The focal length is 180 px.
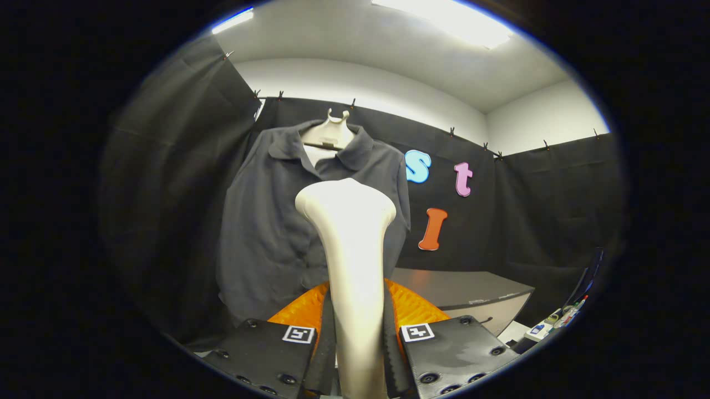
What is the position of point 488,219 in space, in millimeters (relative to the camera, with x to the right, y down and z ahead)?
(1058, 123, 1236)

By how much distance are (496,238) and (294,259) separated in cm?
151.1

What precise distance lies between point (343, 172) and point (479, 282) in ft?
2.157

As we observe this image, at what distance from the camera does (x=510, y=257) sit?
98.8 cm

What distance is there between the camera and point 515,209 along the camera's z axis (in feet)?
3.519

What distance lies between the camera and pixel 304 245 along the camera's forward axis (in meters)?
0.378

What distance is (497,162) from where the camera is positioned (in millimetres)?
1330

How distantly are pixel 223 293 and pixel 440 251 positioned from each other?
126.6 centimetres

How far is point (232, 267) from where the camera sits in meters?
0.316

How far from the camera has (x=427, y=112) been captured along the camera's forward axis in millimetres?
1964

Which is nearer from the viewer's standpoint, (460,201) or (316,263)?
(316,263)

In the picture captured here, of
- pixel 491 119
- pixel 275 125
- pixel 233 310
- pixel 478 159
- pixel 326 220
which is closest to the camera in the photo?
pixel 326 220

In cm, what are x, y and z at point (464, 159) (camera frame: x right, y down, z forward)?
(84.7, -44.0, 126.7)

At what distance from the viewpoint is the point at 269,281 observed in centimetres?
35.1

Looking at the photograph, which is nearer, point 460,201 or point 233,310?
point 233,310

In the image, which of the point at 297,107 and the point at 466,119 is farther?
the point at 466,119

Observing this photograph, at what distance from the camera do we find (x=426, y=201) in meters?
1.179

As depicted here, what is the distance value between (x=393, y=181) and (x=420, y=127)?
1103 millimetres

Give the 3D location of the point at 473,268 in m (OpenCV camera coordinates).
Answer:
(0.929, 0.581, 1.201)

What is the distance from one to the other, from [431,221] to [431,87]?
2479 millimetres

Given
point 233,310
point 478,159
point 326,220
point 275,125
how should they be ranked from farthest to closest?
point 478,159 → point 275,125 → point 233,310 → point 326,220

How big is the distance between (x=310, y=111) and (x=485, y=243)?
184.6 centimetres

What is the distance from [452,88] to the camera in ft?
6.497
